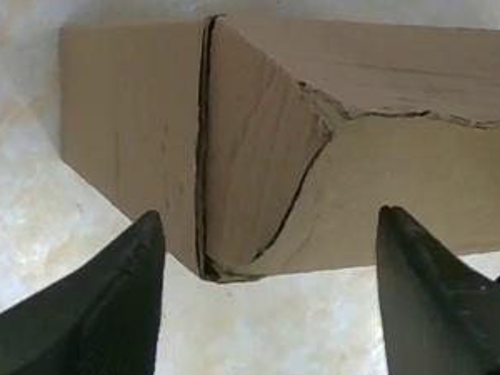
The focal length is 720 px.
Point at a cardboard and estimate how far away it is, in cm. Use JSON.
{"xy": [250, 124], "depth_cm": 15.1}
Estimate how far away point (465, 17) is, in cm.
42.5
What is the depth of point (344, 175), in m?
0.174
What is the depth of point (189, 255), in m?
0.174
